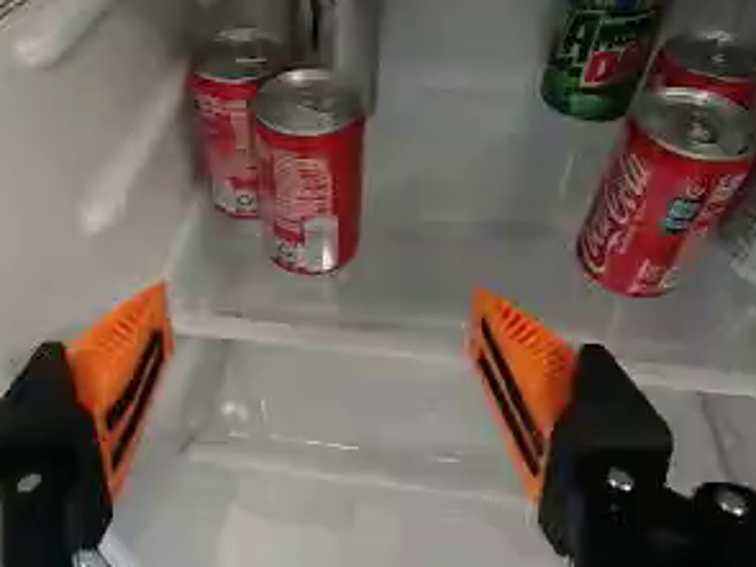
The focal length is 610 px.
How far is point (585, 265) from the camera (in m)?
0.35
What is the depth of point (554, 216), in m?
0.56
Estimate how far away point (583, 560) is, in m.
0.10
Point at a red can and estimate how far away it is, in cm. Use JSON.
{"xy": [682, 162], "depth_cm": 27.3}
